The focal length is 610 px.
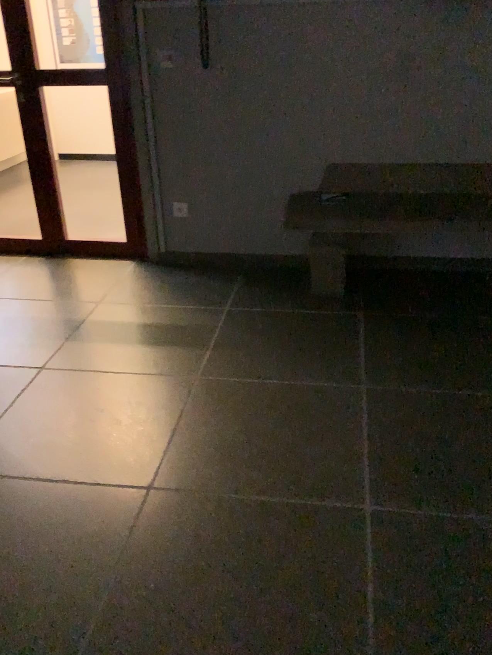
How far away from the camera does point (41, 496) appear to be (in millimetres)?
1969

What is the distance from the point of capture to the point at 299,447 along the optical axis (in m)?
2.15

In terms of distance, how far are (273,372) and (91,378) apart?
0.77m

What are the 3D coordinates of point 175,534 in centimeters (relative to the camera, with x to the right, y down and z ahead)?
(-21, 61, 181)

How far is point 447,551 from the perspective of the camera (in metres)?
1.72

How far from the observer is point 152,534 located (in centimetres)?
182

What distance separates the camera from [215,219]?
363 cm

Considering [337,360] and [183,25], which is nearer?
[337,360]

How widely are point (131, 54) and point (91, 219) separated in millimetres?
1053

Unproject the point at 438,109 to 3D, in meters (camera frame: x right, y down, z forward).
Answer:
(1.00, -1.13, 3.15)

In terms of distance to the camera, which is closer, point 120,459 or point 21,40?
point 120,459

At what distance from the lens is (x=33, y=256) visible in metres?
3.95

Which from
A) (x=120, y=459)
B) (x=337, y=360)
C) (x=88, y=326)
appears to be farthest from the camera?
(x=88, y=326)

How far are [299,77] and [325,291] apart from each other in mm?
1130

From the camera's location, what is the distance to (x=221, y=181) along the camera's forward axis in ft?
11.6

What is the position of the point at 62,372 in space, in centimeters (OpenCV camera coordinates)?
(-79, 19, 264)

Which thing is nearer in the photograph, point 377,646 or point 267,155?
point 377,646

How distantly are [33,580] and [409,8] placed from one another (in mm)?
2929

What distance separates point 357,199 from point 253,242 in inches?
29.3

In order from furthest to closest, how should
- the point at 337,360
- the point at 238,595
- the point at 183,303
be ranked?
the point at 183,303, the point at 337,360, the point at 238,595

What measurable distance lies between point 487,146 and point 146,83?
6.10 feet

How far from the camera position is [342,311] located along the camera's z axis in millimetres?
3074

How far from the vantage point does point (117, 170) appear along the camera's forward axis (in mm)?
3633
